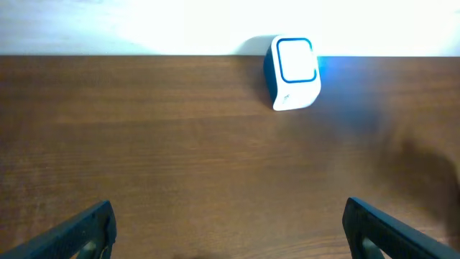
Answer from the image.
### How wide is the white barcode scanner, so I know how far to open the claw? No need to be exact.
About 105 mm across.

### For this image, determine the depth of the white barcode scanner. No need to be exact.
Close to 441 mm.

